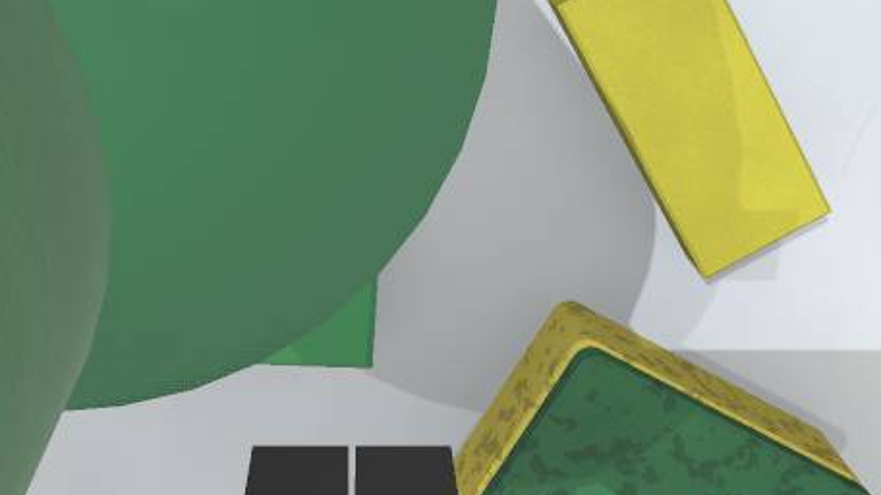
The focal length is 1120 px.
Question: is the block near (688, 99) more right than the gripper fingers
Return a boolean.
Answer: true

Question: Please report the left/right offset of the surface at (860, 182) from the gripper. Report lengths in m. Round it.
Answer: right: 0.11 m

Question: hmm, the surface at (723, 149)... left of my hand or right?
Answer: right

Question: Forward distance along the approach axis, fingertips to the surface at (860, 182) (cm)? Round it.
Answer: 9 cm

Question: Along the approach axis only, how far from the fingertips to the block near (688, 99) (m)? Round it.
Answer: 0.08 m

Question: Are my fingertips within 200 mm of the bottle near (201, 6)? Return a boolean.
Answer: true

